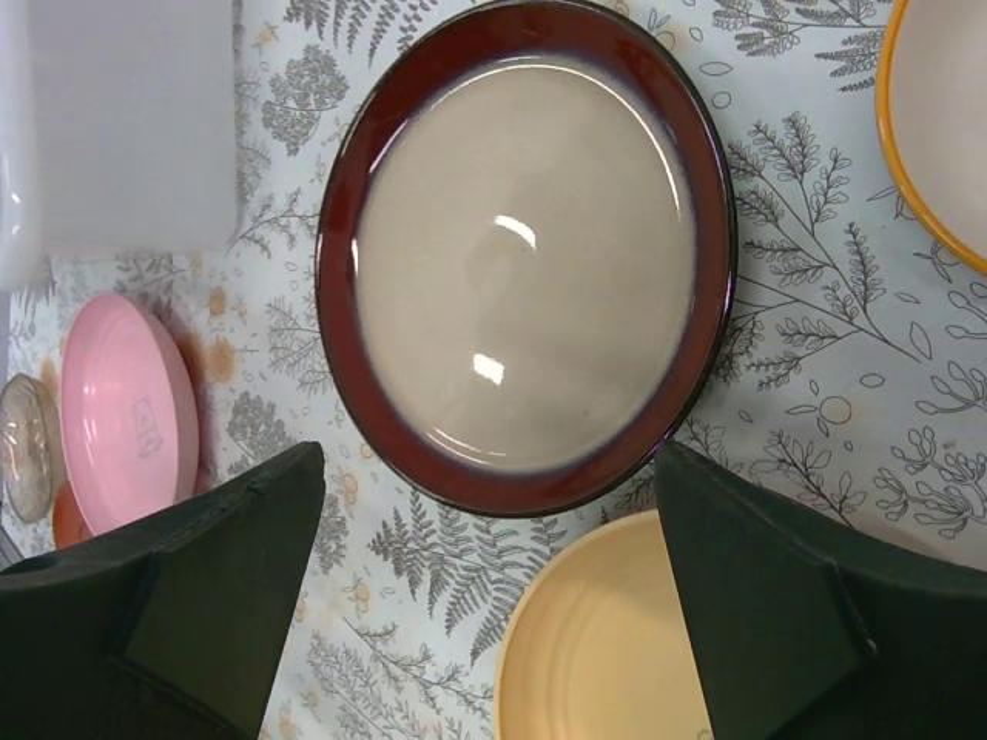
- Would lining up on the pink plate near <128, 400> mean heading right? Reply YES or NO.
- NO.
